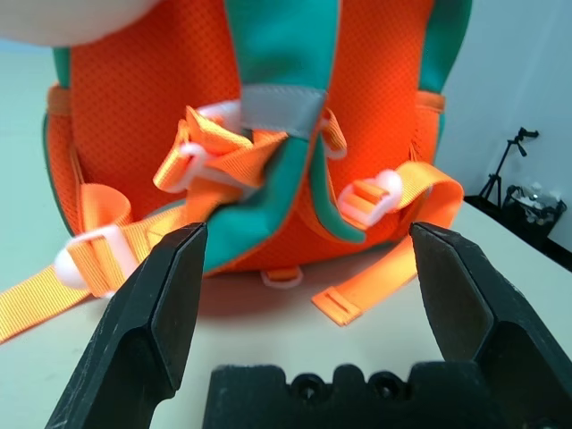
Prompt: In this photo, does pixel [105, 80] lie less than 75mm from the point the shot was taken from? Answer yes or no.
Response: no

Prompt: In this photo, does pixel [118, 187] lie less than 300mm from the point the shot was taken from? Answer yes or no.
Response: yes

Prompt: In this photo, does pixel [156, 380] lie less than 30mm from the point the shot was taken from? Answer yes or no.
Response: no

Prompt: In this photo, does pixel [506, 361] lie less than 120mm from the point the shot was taken from? Answer yes or no.
Response: yes

Prompt: In this photo, does pixel [130, 249] lie less than 80mm from the point the shot was taken from? Answer yes or no.
Response: no

Prompt: In this photo, does pixel [216, 157] lie less than 300mm from the point the shot was taken from? Answer yes or no.
Response: yes

Prompt: What is the distance between the camera and pixel [86, 98]?
Response: 154mm, roughly.

